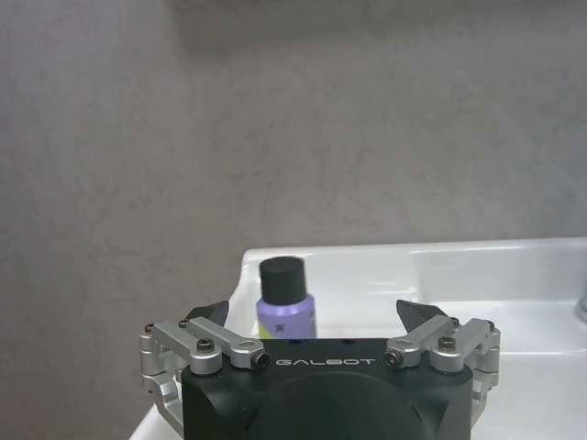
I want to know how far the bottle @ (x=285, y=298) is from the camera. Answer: 0.26 metres or so.
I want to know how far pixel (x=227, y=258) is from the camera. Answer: 0.49 metres or so.
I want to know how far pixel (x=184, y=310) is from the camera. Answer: 0.53 metres or so.
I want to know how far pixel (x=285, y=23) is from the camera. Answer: 0.40 metres or so.
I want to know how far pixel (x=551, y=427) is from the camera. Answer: 0.33 metres or so.
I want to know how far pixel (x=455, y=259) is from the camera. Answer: 0.42 metres or so.
